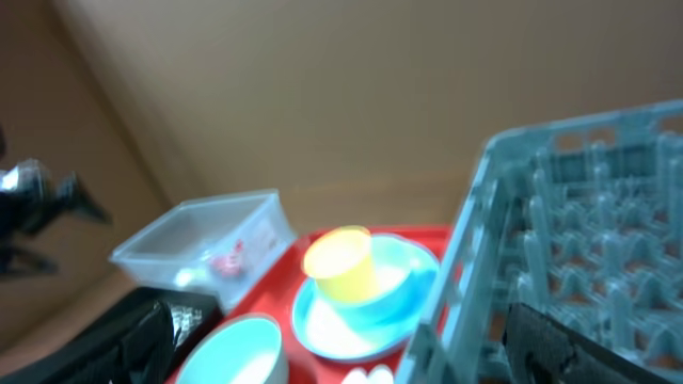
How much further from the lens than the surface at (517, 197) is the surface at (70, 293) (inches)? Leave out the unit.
14
